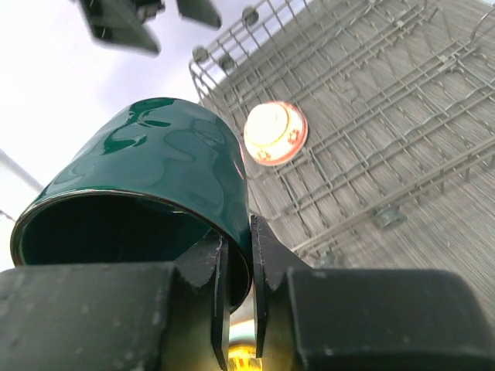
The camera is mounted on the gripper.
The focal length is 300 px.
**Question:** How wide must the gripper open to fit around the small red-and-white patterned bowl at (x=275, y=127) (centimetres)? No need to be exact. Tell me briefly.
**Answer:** Approximately 10 centimeters.

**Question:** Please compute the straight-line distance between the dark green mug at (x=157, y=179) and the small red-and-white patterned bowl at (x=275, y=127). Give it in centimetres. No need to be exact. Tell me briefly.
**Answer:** Just about 39 centimeters.

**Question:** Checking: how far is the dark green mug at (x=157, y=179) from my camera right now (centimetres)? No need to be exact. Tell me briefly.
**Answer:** It's about 10 centimeters away.

